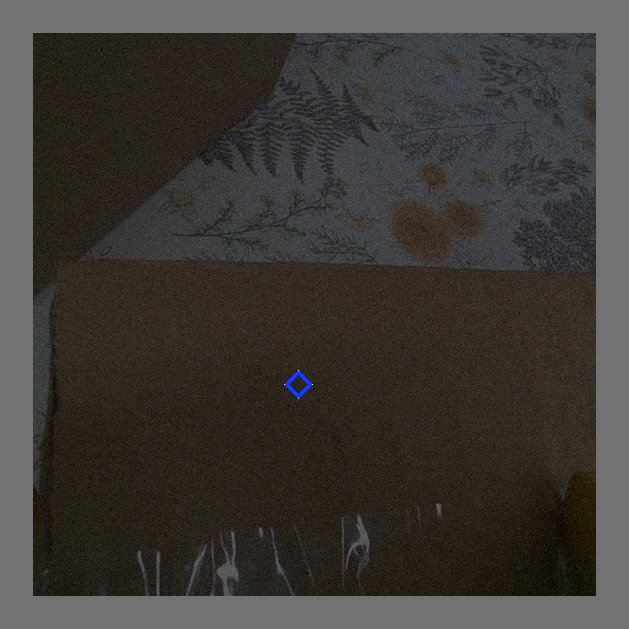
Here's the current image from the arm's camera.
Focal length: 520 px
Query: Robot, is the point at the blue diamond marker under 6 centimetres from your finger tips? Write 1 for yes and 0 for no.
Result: 1
